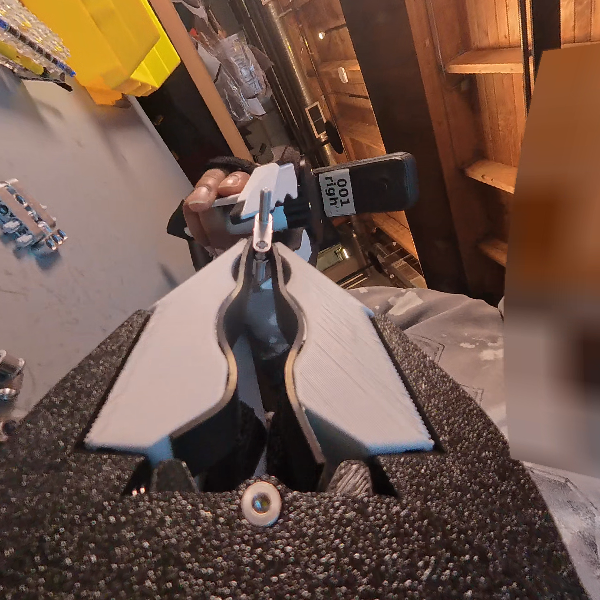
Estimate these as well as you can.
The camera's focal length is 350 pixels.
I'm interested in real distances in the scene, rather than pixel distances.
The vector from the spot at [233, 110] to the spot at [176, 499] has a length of 79.8 centimeters.
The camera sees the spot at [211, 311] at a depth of 9.4 centimeters.
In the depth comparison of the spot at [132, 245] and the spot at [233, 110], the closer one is the spot at [132, 245].
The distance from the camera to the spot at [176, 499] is 5.3 centimeters.
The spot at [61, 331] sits 15.8 centimeters from the camera.
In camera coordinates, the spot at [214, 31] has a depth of 67.4 centimeters.
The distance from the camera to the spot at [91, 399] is 6.9 centimeters.
